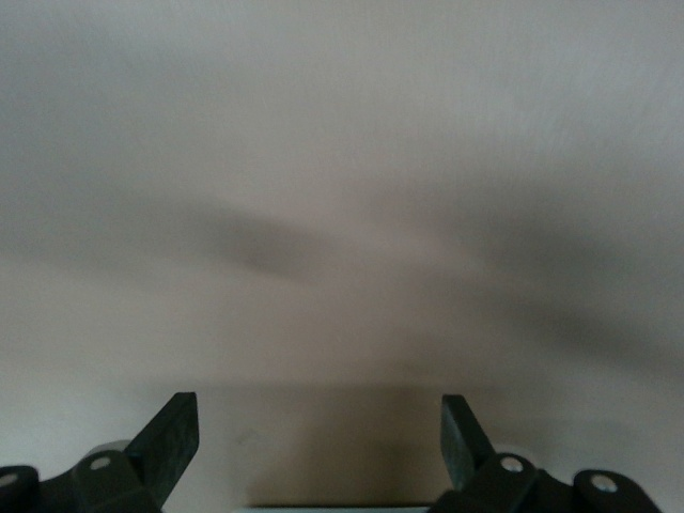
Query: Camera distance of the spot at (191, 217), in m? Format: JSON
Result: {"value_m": 0.267}
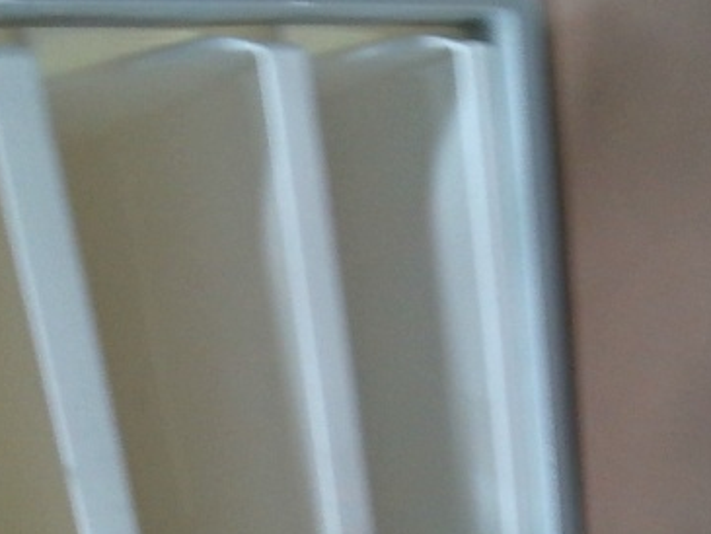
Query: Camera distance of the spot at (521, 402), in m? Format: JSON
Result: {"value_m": 0.250}
